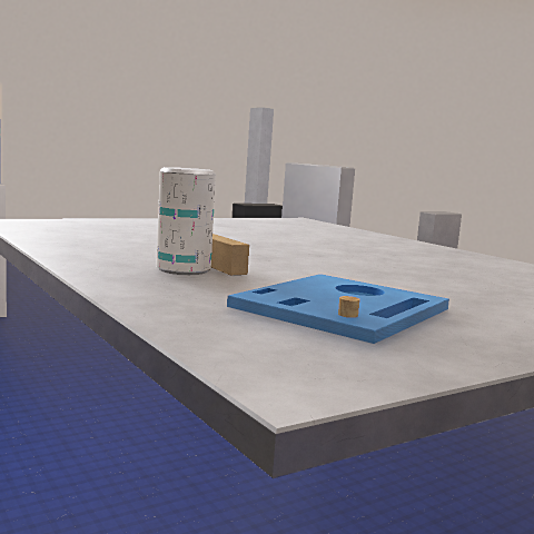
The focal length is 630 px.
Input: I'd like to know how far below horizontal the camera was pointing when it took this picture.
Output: 10°
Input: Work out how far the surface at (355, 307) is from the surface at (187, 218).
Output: 0.26 meters
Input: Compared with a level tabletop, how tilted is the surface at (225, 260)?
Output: 90°
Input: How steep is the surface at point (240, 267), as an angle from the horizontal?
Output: 90°
